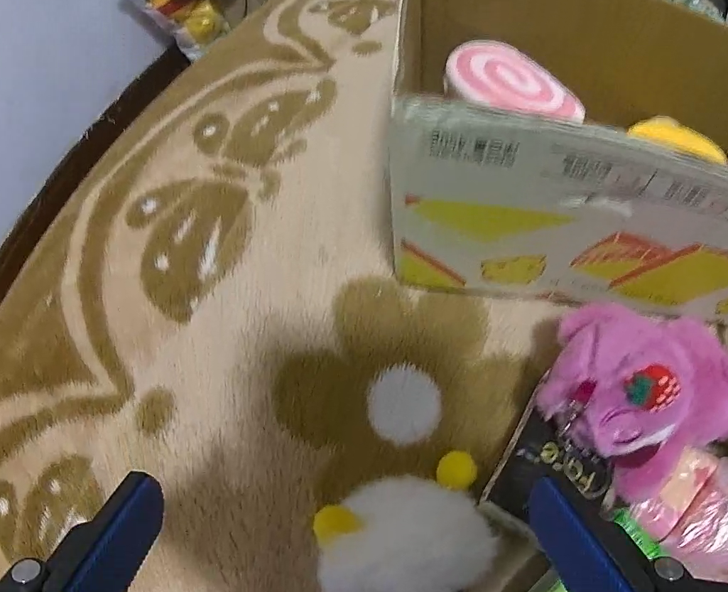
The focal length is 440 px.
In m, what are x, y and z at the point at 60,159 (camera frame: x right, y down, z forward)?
(-0.749, -0.369, 0.868)

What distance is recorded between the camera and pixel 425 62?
236 mm

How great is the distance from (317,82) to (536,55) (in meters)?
0.16

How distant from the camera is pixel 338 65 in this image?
304 mm

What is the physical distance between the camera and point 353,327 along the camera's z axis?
0.20 meters

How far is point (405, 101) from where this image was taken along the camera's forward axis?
111 mm

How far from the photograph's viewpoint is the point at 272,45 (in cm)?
35.2

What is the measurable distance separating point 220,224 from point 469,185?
0.16m

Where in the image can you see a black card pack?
[549,467]

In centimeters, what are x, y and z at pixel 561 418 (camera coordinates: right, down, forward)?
(7.0, 4.1, 13.9)

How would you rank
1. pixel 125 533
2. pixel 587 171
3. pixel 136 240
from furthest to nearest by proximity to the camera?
pixel 136 240
pixel 587 171
pixel 125 533

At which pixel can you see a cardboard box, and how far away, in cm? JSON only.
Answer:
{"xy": [587, 219], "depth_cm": 13.7}

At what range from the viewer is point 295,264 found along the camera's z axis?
0.711 feet

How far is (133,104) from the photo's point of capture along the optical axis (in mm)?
1013

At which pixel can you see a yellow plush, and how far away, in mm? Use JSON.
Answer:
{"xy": [675, 138], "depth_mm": 192}

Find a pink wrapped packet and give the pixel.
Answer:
[721,525]

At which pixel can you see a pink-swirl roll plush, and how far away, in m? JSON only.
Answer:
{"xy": [503, 80], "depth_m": 0.188}

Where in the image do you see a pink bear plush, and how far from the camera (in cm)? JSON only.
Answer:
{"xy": [647, 394], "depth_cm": 11.1}

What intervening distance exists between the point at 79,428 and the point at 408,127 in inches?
8.73

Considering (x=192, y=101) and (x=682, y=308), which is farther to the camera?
(x=192, y=101)

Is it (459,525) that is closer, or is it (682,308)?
(459,525)

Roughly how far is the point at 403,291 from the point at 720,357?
0.15m

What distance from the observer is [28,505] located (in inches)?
6.83
